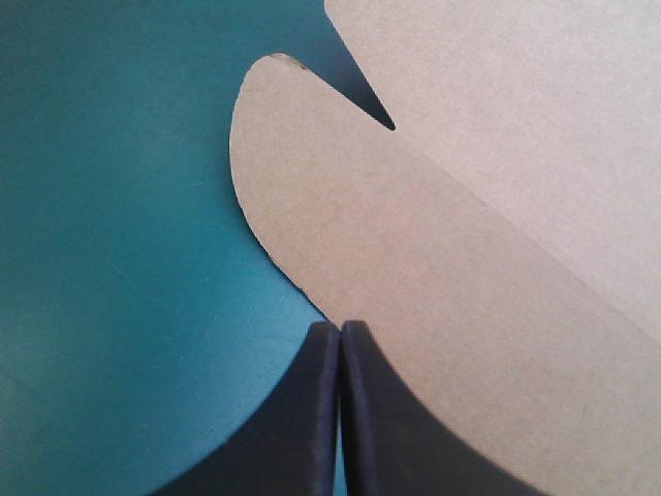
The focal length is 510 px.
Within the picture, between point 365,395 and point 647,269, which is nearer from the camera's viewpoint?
point 365,395

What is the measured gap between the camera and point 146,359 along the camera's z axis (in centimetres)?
25.8

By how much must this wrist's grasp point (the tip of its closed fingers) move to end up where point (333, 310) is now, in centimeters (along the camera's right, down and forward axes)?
(0.1, 1.4, 14.7)

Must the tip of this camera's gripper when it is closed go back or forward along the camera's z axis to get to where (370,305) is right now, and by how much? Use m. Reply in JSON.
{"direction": "forward", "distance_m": 0.142}

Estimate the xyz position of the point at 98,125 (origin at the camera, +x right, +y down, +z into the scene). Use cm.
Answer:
(-14.5, -6.2, 32.2)

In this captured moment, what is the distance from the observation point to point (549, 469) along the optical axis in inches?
9.15

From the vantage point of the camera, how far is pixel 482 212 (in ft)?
0.871

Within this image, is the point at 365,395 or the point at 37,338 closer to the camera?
the point at 365,395

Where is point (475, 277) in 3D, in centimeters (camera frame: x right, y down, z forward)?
(7.4, 2.7, 25.8)

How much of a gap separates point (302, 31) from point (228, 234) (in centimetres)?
16.6

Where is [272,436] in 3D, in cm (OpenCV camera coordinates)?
(-0.8, 3.0, 7.3)

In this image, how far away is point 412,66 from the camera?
297 mm

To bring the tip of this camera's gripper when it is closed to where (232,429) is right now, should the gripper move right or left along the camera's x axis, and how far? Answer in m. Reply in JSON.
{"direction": "left", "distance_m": 0.047}

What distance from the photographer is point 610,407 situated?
0.764 feet

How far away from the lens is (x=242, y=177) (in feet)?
0.984

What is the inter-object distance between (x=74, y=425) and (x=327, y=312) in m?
0.131

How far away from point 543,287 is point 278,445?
0.698 feet

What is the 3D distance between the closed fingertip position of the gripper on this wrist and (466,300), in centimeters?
15.0

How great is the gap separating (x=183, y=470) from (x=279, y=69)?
0.220 meters

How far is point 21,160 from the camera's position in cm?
30.8

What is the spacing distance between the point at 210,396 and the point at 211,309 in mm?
44

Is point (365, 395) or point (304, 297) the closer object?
point (365, 395)

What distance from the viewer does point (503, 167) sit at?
274 millimetres

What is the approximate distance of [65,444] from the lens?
0.238m

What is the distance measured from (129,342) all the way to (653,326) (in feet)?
0.834
